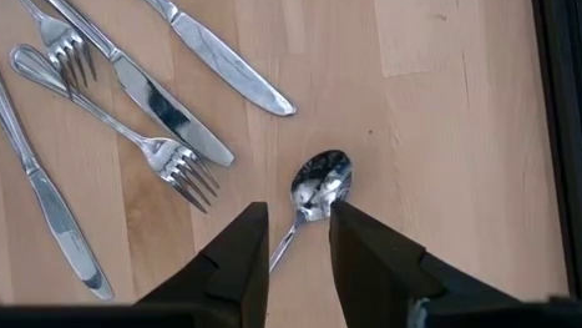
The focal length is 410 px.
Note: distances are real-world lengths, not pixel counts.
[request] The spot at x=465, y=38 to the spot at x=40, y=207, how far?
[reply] About 32.0cm
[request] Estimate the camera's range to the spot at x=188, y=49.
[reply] About 28.0cm
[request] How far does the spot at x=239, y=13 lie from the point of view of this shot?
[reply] About 28.0cm
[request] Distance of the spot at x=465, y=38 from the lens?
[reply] About 27.7cm
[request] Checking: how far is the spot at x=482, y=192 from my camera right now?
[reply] About 27.8cm
